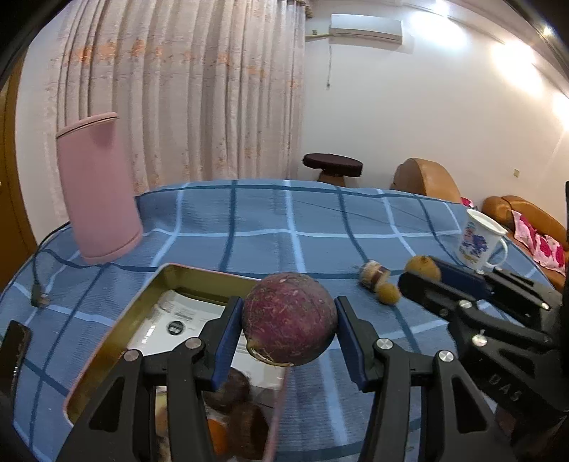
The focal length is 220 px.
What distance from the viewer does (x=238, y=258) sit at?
0.306m

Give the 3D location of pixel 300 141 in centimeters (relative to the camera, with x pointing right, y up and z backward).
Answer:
(16.3, 123.5, -241.0)

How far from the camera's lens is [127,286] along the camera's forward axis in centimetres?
22.7

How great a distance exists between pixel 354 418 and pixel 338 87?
2752mm

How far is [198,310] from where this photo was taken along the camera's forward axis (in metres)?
0.218

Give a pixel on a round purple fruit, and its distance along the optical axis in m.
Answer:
(290, 323), 0.089 m

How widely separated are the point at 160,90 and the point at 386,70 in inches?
89.65

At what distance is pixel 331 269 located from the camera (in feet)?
0.963

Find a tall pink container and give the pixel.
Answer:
(98, 192)

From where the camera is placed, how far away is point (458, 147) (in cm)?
177.7

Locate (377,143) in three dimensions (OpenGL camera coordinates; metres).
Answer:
(1.054, 1.184, -2.190)

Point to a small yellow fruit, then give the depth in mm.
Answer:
(388, 293), 237 mm

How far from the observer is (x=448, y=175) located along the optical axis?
45.86 inches

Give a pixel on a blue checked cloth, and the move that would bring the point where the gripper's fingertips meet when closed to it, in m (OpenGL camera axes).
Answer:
[285, 220], offset (-0.003, 0.077, -0.255)

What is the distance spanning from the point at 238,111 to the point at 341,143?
143.8 cm

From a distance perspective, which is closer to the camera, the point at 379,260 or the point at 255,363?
the point at 255,363

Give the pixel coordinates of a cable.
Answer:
(39, 295)

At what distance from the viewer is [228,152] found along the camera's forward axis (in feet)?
4.634

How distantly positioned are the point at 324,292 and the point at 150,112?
1167mm

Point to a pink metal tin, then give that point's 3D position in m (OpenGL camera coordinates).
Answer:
[199,275], at (-0.090, -0.032, -0.213)

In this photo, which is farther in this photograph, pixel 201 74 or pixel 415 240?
pixel 201 74

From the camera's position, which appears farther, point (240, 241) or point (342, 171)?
point (342, 171)

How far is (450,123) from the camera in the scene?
5.506ft
